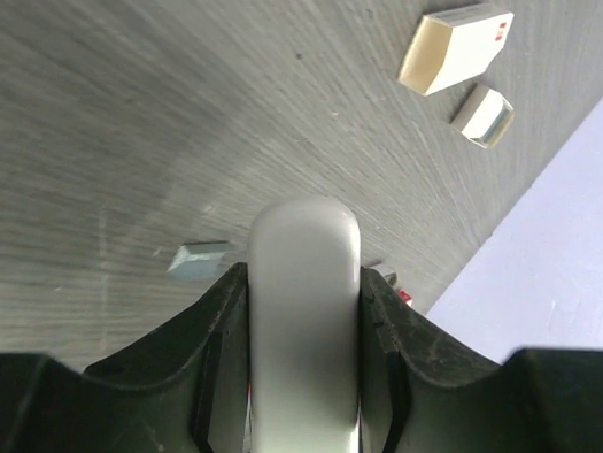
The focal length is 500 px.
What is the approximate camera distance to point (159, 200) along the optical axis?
0.497ft

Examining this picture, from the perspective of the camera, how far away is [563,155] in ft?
2.358

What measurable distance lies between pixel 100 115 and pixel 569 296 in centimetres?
72.1

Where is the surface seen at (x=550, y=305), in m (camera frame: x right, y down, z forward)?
(0.352, 0.111, 0.694)

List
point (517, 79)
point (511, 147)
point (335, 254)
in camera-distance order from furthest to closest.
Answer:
1. point (511, 147)
2. point (517, 79)
3. point (335, 254)

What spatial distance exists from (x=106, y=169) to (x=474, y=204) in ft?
1.475

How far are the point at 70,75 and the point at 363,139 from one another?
0.145 meters

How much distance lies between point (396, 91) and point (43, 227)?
15.7 centimetres

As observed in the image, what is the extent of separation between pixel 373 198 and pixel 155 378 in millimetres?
229

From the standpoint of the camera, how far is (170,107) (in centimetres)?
13.1

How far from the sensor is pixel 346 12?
0.160m

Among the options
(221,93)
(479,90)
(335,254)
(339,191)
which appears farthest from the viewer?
(479,90)

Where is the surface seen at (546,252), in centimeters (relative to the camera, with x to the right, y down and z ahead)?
(35.2, 3.7, 70.6)

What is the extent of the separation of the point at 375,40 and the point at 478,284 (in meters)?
0.615

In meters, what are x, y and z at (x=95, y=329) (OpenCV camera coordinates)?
(-0.069, 0.035, 0.169)

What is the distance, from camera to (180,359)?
0.077m

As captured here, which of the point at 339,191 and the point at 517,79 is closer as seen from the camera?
the point at 339,191

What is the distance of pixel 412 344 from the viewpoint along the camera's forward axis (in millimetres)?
84

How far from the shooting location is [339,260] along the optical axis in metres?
0.118

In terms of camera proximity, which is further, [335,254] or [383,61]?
[383,61]

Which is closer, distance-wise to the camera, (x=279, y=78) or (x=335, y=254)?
(x=335, y=254)

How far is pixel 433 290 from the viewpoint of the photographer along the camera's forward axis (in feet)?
2.181

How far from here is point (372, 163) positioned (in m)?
0.253
